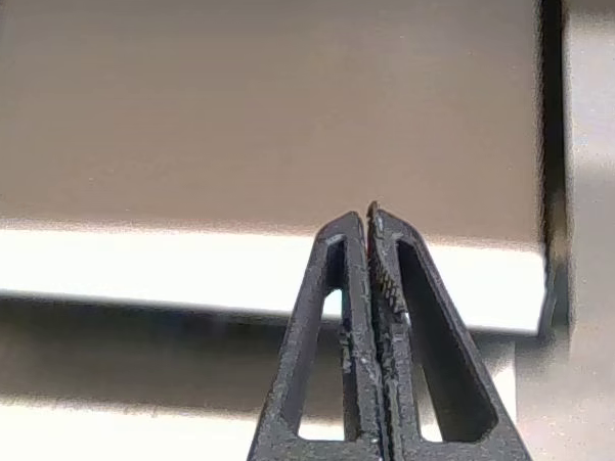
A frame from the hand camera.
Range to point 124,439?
about 10.6 inches

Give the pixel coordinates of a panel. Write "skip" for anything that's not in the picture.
258,76

